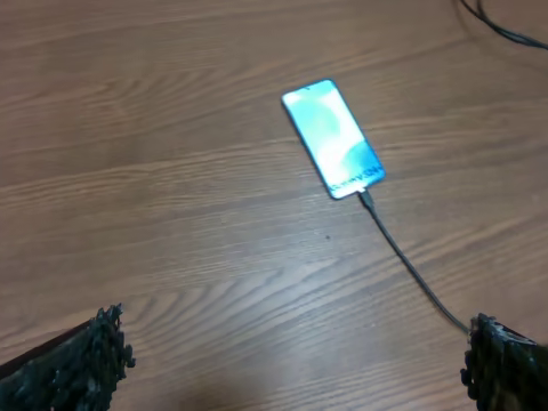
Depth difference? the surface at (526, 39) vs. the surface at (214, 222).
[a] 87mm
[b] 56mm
a
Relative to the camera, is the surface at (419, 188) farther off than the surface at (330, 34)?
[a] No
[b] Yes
a
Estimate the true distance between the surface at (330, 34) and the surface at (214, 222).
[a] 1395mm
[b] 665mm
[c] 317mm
c
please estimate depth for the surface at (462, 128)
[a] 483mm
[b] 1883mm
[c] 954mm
a
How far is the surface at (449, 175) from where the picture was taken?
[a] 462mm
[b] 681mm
a
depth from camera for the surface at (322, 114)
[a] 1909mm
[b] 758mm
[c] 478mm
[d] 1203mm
c
